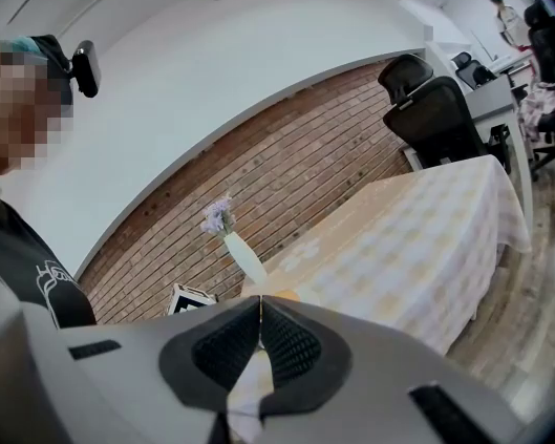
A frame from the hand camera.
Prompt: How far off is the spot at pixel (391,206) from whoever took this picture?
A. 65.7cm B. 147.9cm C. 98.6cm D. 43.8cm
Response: D. 43.8cm

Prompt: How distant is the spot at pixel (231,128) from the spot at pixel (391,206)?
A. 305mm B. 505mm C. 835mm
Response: C. 835mm

